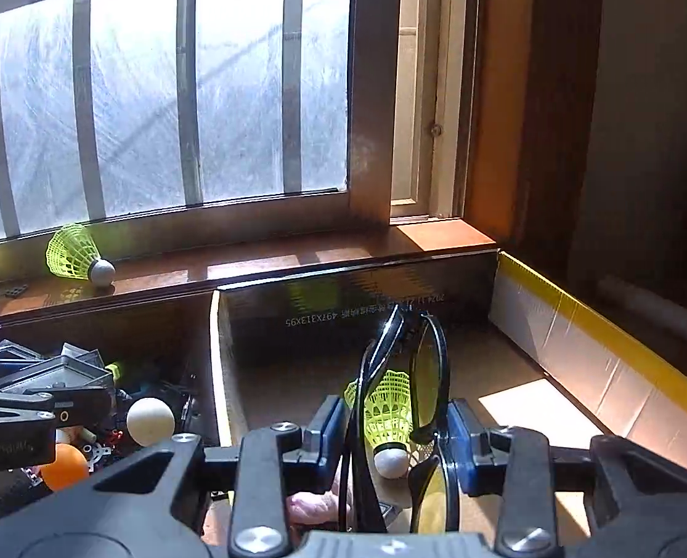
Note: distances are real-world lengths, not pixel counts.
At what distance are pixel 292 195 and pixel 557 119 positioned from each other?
325mm

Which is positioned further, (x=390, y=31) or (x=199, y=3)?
(x=390, y=31)

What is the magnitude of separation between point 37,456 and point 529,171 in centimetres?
52.4

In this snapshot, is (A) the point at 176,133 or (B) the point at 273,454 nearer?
(B) the point at 273,454

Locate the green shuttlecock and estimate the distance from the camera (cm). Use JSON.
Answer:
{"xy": [390, 411], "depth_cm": 36.1}

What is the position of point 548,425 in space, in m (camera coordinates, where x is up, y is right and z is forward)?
(-0.135, 0.186, 0.376)

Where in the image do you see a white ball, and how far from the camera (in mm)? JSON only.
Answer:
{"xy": [151, 421], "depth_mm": 321}

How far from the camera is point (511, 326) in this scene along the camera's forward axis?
0.496 meters

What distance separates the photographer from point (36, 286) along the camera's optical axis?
17.19 inches

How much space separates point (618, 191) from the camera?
55.1 cm

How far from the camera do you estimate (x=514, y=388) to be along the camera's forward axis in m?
0.428

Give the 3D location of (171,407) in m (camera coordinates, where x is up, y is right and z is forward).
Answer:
(-0.105, -0.145, 0.354)

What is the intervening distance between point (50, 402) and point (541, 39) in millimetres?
537

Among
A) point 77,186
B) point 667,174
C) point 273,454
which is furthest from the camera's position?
point 667,174

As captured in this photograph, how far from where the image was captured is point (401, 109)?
0.725 metres

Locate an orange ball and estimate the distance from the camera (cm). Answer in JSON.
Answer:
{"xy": [65, 466], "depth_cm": 27.2}

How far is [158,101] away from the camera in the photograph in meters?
0.449

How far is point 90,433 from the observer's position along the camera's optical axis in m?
0.324

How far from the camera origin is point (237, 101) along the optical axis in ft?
1.564

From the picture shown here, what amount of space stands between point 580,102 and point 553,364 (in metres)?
0.309
